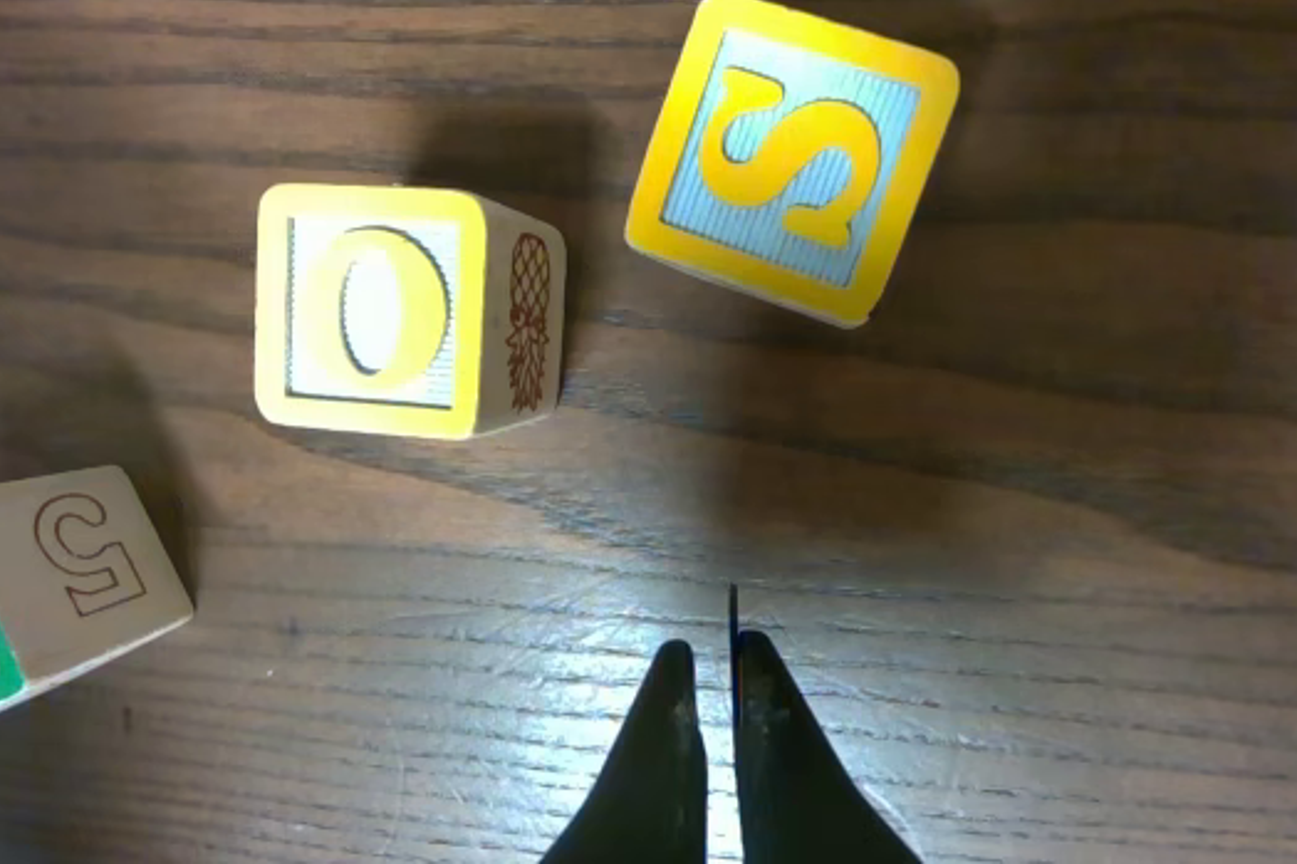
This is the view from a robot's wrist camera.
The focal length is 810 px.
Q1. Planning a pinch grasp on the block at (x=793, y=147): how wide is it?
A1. 1.2 inches

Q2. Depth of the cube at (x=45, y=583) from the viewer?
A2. 4.6 inches

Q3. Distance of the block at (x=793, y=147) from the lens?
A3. 3.4 inches

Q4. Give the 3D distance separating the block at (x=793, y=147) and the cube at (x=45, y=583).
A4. 4.8 inches

